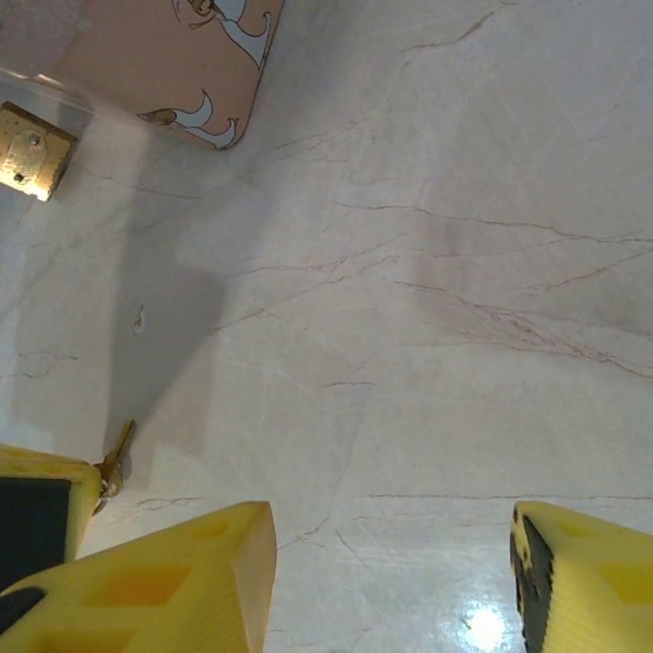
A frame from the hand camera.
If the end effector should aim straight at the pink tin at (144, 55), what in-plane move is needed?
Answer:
66 mm left and 76 mm up in the gripper's frame.
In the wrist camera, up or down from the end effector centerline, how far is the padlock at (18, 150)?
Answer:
I'd say 44 mm up.
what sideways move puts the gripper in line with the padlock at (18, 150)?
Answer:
Approximately 143 mm left.
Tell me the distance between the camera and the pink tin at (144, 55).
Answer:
Maybe 143 mm.
